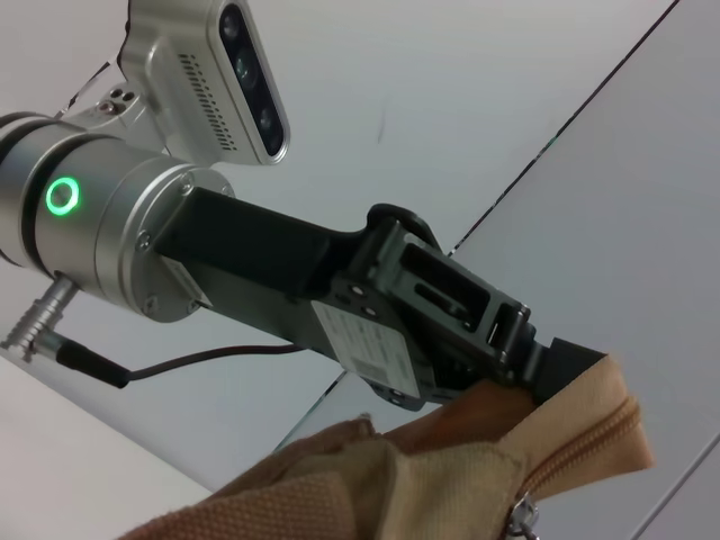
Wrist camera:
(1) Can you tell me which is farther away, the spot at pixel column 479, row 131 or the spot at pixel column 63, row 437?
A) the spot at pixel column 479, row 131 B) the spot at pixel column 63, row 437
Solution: A
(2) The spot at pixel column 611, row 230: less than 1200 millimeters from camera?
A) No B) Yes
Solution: B
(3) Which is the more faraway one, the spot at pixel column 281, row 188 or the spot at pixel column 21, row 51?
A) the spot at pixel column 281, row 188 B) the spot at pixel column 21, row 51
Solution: A
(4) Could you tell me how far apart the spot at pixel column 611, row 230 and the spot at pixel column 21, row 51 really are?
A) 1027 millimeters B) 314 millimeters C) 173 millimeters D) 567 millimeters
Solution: D
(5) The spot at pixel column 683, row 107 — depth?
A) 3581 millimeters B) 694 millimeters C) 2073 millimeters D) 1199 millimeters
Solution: B
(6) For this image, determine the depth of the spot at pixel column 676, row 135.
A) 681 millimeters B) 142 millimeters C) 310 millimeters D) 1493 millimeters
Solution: A
